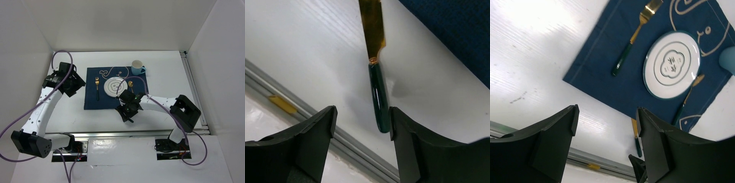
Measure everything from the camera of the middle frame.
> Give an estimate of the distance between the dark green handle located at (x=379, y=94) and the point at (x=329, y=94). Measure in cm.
5.8 centimetres
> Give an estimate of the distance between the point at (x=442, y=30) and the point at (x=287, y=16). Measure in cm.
12.6 centimetres
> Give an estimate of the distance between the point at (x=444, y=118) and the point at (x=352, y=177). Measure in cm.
17.9 centimetres
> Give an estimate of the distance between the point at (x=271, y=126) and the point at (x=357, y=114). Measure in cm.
13.5 centimetres
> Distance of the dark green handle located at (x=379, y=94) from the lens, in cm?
15.0 centimetres
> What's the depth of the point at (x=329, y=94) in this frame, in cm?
17.6 centimetres
